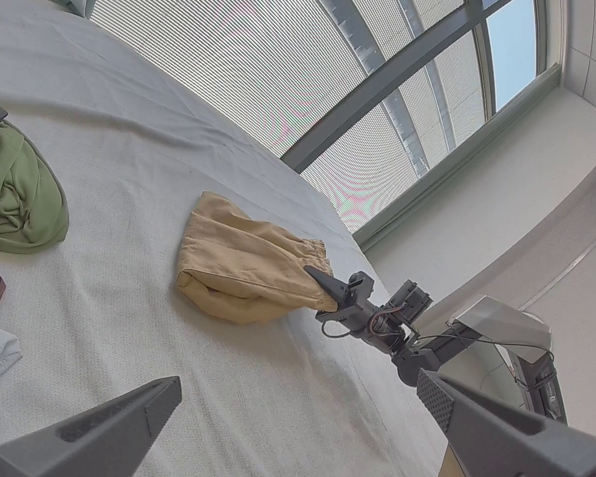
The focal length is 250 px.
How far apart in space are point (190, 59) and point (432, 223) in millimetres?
2024

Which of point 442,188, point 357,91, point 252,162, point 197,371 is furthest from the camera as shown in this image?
point 442,188

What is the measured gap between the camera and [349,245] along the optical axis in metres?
1.24

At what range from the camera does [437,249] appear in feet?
6.32

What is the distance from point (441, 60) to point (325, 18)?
2.780 feet

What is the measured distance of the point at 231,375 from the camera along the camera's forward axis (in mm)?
253

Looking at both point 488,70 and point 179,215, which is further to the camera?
point 488,70

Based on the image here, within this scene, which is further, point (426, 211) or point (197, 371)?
point (426, 211)

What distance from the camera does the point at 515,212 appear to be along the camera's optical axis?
5.384ft

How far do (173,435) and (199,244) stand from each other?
0.22 metres

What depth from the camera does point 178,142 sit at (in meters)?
0.51

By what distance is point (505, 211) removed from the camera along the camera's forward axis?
168.4 centimetres

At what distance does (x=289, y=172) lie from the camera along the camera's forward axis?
1.31 metres

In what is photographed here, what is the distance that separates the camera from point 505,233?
165.7cm

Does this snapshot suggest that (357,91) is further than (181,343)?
Yes

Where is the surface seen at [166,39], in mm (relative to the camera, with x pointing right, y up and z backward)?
(-529, 816, -808)

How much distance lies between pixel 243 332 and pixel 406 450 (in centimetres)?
42.9

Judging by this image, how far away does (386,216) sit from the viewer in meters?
2.08

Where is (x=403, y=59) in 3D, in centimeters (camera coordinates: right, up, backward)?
(61.5, 105.6, -125.2)

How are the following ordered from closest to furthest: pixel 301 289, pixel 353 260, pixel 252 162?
pixel 301 289
pixel 252 162
pixel 353 260

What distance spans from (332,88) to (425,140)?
0.89 metres

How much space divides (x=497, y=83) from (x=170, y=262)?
2.62m

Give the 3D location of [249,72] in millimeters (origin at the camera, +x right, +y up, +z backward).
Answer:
(-227, 787, -1074)
